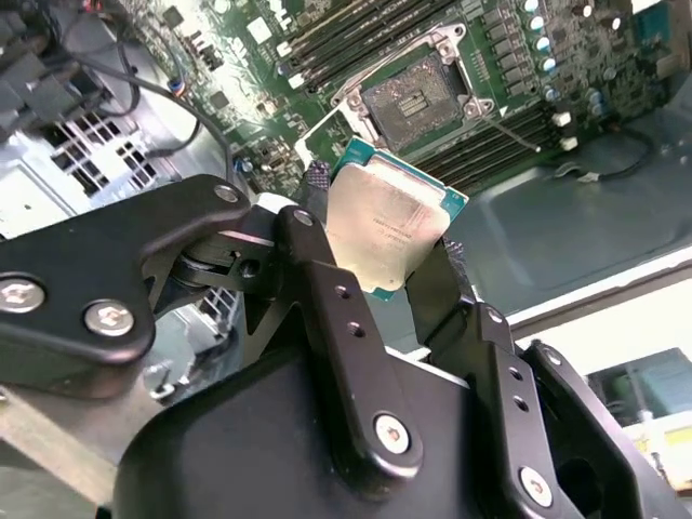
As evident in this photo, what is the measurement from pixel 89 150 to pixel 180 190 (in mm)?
250

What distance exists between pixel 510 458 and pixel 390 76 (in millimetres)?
279

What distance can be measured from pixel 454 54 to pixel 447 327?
0.23 meters

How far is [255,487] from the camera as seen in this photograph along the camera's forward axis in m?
0.05

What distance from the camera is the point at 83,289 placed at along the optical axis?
0.207ft

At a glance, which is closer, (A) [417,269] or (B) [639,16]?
(A) [417,269]

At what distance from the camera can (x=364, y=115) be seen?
0.31 metres

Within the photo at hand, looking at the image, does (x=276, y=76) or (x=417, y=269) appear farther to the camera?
(x=276, y=76)

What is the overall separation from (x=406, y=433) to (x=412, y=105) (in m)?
0.28

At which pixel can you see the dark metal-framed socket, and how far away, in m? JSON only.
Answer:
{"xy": [417, 101], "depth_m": 0.308}

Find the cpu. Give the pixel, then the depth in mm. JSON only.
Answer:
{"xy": [381, 228], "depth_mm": 146}

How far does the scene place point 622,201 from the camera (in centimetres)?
26.3

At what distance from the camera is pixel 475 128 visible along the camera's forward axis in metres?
0.32

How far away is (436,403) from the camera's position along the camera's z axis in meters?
0.08

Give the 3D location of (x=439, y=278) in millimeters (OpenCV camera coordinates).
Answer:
(32, 7, 142)

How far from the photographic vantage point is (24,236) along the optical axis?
0.07m

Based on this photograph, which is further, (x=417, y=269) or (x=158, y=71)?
(x=158, y=71)

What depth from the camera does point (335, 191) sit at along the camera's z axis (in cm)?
14.0

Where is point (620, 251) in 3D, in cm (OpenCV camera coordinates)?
(15.2, -0.3, 23.4)
